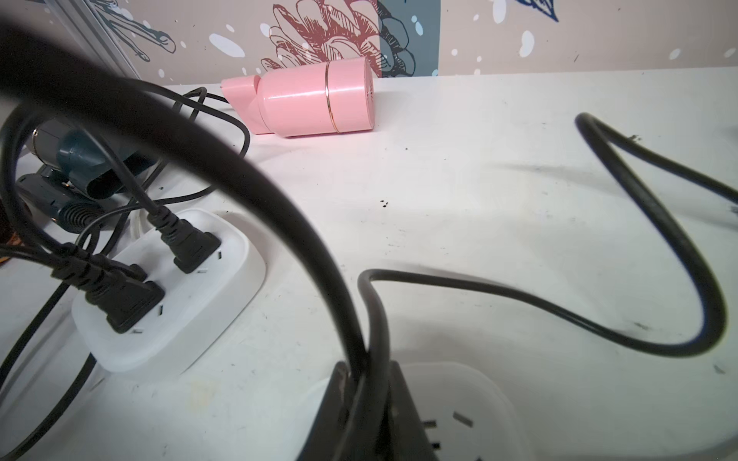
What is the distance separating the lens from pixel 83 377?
15.4 centimetres

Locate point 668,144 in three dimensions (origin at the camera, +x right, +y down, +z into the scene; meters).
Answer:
(0.256, -0.066, 0.219)

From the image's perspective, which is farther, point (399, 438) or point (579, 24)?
point (579, 24)

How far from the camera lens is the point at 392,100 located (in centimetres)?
33.8

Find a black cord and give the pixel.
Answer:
[519, 297]

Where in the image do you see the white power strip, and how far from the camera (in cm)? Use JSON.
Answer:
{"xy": [479, 383], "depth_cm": 13.1}

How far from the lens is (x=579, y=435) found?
0.115 m

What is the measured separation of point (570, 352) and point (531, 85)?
0.299 meters

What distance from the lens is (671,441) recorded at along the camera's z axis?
0.110 metres

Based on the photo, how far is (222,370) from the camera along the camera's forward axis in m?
0.154

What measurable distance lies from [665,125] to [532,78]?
140 millimetres

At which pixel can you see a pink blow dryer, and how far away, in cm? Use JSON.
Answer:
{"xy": [315, 97], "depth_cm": 25.9}

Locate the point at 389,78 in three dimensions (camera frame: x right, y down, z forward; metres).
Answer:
(0.033, -0.204, 0.381)

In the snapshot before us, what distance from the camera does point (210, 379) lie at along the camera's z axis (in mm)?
152

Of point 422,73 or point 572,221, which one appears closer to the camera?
point 572,221

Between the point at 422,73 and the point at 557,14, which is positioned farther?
the point at 422,73

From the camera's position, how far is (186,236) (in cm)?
15.8

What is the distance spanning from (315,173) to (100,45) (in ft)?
1.908

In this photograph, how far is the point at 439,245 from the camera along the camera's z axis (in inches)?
7.39

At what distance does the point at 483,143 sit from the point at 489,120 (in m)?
0.043
